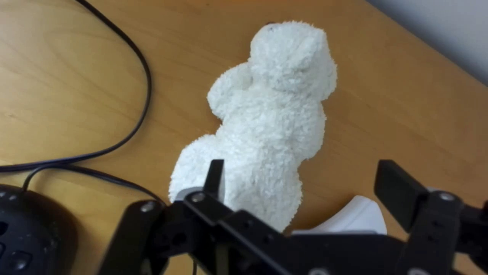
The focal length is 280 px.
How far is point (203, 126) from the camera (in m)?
0.244
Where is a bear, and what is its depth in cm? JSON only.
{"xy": [275, 114], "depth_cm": 19.7}
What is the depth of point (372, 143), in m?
0.307
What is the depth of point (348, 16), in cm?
29.5
